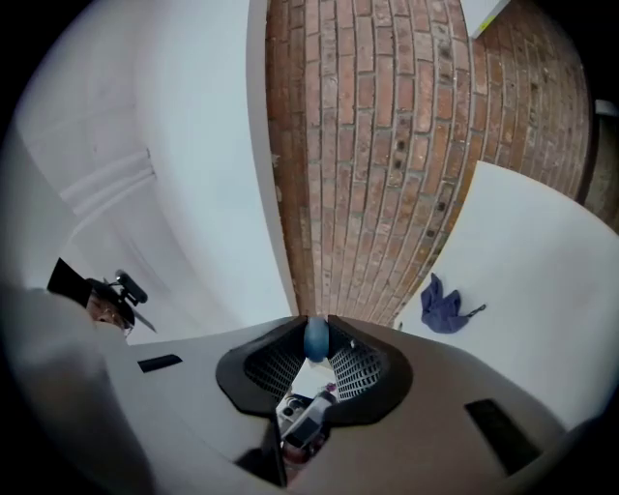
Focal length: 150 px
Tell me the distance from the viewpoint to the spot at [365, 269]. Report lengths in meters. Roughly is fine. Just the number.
0.68
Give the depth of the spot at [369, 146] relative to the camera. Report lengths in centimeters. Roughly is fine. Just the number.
40
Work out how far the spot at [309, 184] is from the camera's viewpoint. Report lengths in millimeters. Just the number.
557
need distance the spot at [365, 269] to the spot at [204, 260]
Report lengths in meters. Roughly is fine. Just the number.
1.44
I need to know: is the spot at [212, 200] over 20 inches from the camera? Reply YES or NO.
YES
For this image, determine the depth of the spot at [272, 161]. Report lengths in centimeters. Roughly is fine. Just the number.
56
